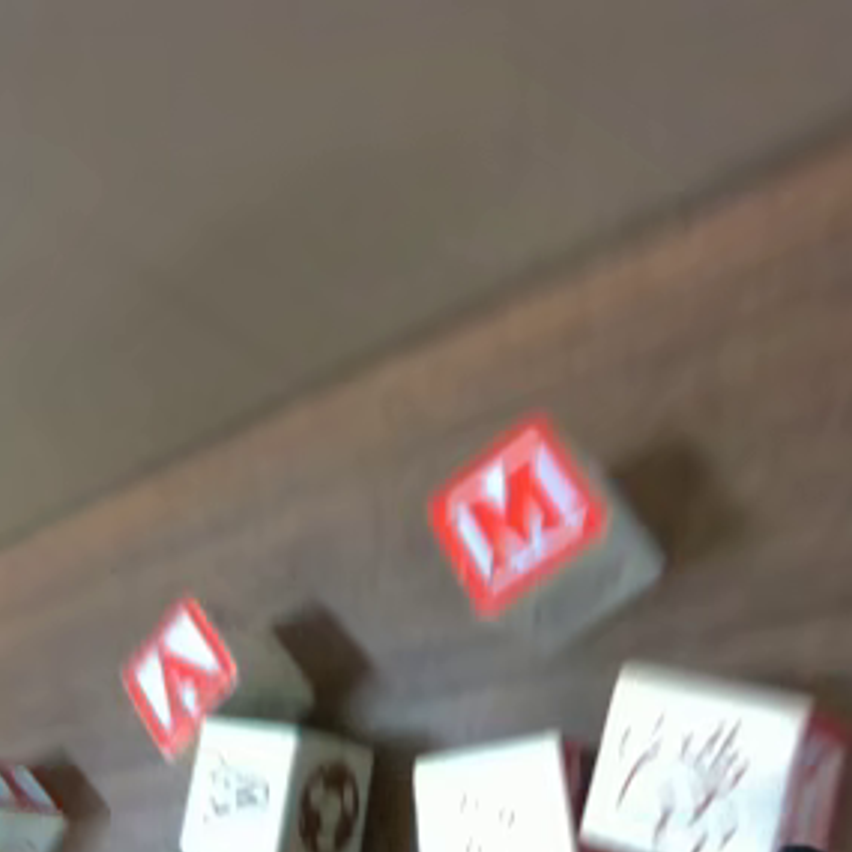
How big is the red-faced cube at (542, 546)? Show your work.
Physical span ≈ 4.0 cm
Opposite edges: (475, 461), (597, 617)
Apparent span = √((597 - 475)² + (617 - 461)²) = 198 px
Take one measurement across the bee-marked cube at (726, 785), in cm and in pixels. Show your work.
Physical span ≈ 3.8 cm
Opposite edges: (598, 755), (831, 810)
Apparent span = √((831 - 598)² + (810 - 755)²) = 239 px
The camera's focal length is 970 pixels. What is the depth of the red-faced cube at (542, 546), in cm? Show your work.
Distance = focal length · physical span / apparent span = 970 · 4.0 / 198 = 19.6 cm
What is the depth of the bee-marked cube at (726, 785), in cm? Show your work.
Distance = focal length · physical span / apparent span = 970 · 3.8 / 239 = 15.4 cm
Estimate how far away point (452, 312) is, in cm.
25.4
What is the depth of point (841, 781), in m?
0.17
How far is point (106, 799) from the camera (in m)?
0.28
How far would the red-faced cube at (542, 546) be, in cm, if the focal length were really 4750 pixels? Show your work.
Distance = focal length · physical span / apparent span = 4750 · 4.0 / 198 = 96.0 cm
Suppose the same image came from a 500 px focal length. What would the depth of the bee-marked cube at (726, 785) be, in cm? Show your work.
Distance = focal length · physical span / apparent span = 500 · 3.8 / 239 = 7.9 cm
